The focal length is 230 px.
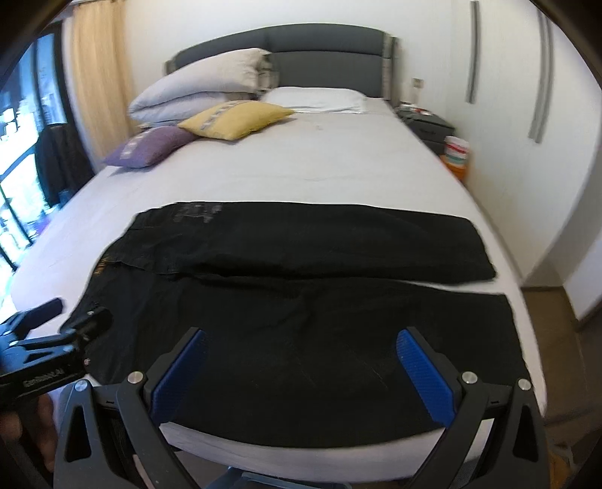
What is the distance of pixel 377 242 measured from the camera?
0.370 m

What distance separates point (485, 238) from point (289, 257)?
433 millimetres

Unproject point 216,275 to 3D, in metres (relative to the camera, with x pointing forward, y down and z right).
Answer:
(0.347, 0.022, -0.133)

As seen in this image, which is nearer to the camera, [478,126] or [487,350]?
[487,350]

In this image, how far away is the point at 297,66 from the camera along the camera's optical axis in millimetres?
1394

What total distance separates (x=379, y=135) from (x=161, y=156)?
0.971 meters

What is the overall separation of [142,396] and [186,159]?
95.8cm

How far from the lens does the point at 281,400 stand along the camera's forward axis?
224 mm

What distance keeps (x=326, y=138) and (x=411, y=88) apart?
1635 millimetres

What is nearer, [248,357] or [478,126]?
[248,357]

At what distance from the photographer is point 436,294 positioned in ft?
0.994

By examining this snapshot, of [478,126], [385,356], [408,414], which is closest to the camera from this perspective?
[408,414]

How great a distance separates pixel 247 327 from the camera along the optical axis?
289 millimetres

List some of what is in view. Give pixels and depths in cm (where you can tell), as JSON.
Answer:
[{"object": "nightstand", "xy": [429, 127], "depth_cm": 144.0}, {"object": "white sheet", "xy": [301, 169], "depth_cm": 62.0}, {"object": "purple cushion", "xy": [150, 147], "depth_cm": 78.9}, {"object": "white pillow", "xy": [316, 100], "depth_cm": 127.7}, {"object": "yellow cushion", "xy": [233, 120], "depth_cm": 85.3}, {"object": "grey headboard", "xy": [320, 52]}]

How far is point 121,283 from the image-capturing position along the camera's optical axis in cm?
34.3

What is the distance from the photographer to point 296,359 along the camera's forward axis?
0.258m

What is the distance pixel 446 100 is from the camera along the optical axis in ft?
4.990

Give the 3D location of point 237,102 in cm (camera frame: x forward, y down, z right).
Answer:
(94.8, -81.4, -32.4)
